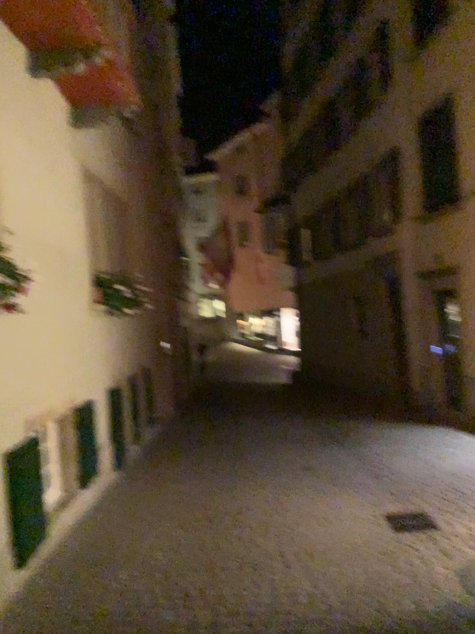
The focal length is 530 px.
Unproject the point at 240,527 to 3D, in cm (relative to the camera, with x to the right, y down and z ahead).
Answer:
(3, 198, 482)

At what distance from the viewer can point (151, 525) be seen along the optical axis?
500 cm

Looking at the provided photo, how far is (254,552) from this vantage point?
424 centimetres

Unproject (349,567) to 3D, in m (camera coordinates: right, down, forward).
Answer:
(0.83, 1.89, 3.89)

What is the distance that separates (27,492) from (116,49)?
360 cm

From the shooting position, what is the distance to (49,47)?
14.0 feet

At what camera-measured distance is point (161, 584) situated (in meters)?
3.73

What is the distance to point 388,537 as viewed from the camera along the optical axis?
4441mm

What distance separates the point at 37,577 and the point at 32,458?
0.96 metres

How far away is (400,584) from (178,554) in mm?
1721

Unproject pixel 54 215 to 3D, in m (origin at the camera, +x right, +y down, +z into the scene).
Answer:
(-1.56, -0.81, 4.53)

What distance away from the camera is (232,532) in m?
4.71

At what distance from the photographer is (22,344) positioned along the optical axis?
381 centimetres

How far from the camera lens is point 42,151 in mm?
4352

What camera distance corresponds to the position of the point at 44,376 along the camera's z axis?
431 centimetres
